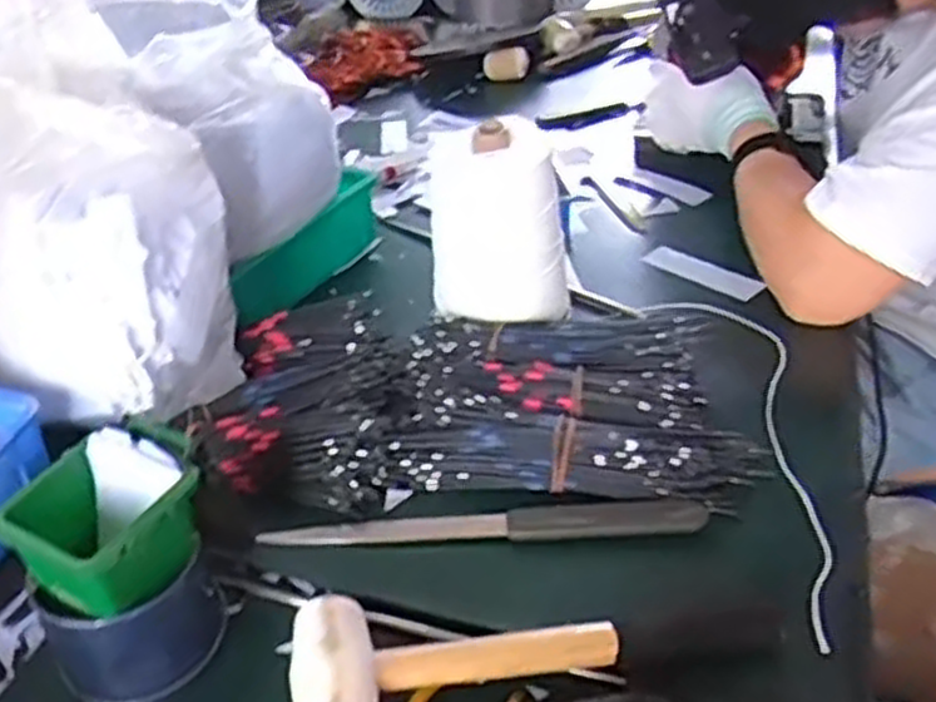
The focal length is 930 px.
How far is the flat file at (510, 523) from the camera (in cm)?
59.7
